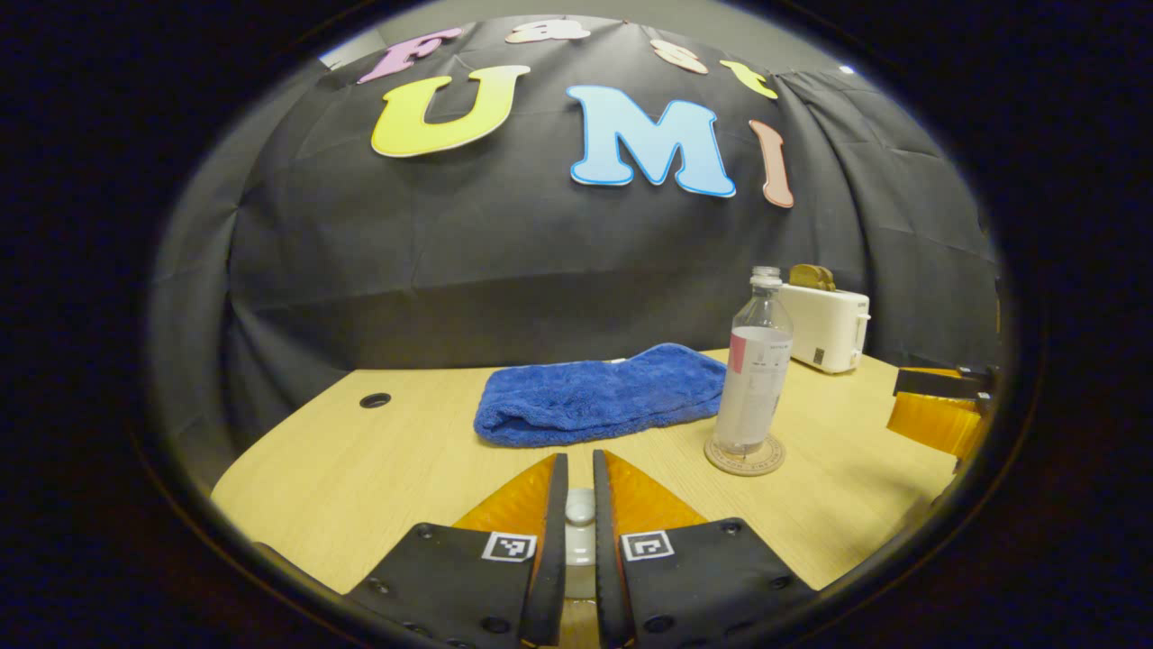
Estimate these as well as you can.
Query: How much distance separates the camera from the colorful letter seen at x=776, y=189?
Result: 21.1in
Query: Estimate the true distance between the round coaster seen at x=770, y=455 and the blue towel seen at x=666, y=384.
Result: 7.3in
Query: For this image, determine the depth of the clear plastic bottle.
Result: 8.4in
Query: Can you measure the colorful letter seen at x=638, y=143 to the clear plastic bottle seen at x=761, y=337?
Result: 21.0in
